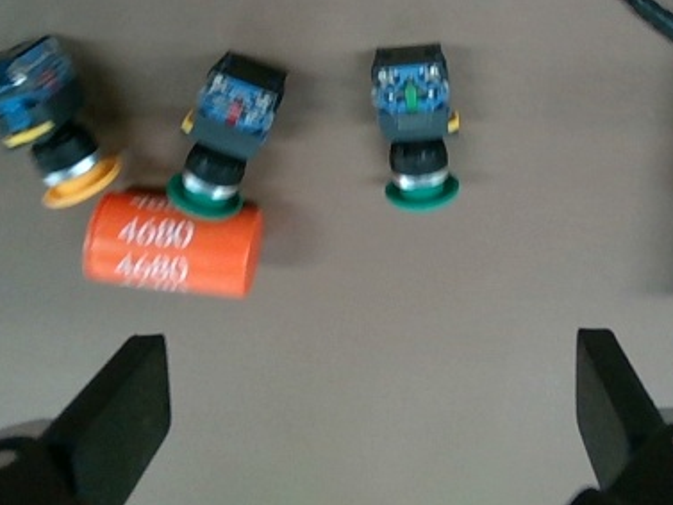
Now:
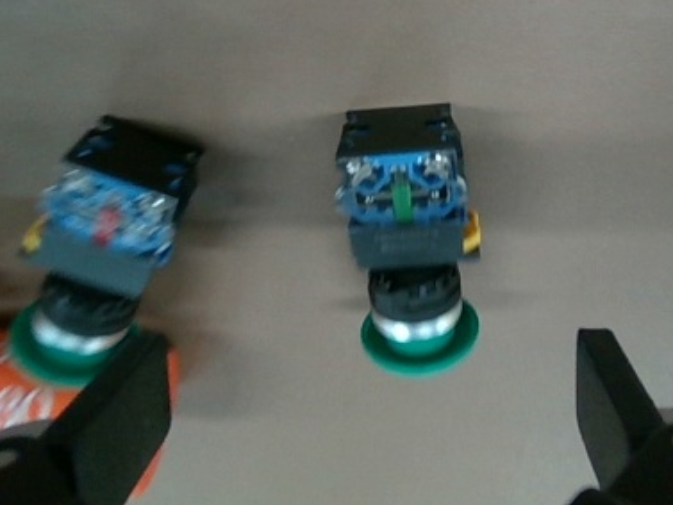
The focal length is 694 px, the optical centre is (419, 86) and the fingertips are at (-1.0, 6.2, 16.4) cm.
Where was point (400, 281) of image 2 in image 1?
[410, 149]
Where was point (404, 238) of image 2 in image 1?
[411, 122]
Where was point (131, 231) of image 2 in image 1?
[249, 115]
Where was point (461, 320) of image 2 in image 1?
[447, 180]
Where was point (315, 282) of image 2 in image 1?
[355, 163]
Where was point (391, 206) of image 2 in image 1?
[404, 100]
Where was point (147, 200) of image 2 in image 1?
[259, 96]
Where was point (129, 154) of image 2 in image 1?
[247, 70]
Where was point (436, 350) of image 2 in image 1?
[432, 195]
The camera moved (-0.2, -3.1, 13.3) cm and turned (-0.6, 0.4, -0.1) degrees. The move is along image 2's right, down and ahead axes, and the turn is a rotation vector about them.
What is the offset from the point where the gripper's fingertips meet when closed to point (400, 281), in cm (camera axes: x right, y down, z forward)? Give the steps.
Same point in image 1: (410, 149)
Lens distortion: small
Corrected for the turn = (410, 149) rotated by (0.6, -0.4, 0.1) degrees = (405, 142)
Parallax in y = 142 - 281 = -139 px
Pixels from centre = 142 - 86 = 56 px
Depth = (focal length · move down - pixels from centre · move ahead) / parallax = (694 · (-3.1) - 56 · 13.3) / (-139) = (-2151.4 - 744.8) / (-139) = -2896.2 / (-139) = 20.8 cm
Right of the camera = (x - centre x) · depth / focal length = (400 - 419) · 20.8 / 694 = -0.6 cm
Down from the camera = (y - centre y) · depth / focal length = (281 - 86) · 20.8 / 694 = 5.8 cm
From the fingertips = (right, down, depth) - fingertips = (-0.6, 5.8, 20.8) - (-1.0, 6.2, 16.4) = (0.4, -0.4, 4.4) cm
Would the fingertips close on that exact spot? no
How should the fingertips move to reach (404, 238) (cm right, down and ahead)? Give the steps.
Same point in image 1: (411, 122)
Lens distortion: small
Corrected for the turn = (411, 122) rotated by (0.6, -0.4, 0.1) degrees = (406, 115)
Parallax in y = 115 - 238 = -123 px
Pixels from centre = 115 - 86 = 29 px
Depth = (focal length · move down - pixels from centre · move ahead) / parallax = (694 · (-3.1) - 29 · 13.3) / (-123) = (-2151.4 - 385.7) / (-123) = -2537.1 / (-123) = 20.6 cm
Right of the camera = (x - centre x) · depth / focal length = (404 - 419) · 20.6 / 694 = -0.4 cm
Down from the camera = (y - centre y) · depth / focal length = (238 - 86) · 20.6 / 694 = 4.5 cm
From the fingertips = (right, down, depth) - fingertips = (-0.4, 4.5, 20.6) - (-1.0, 6.2, 16.4) = (0.6, -1.7, 4.2) cm
Would the fingertips close on that exact spot? no
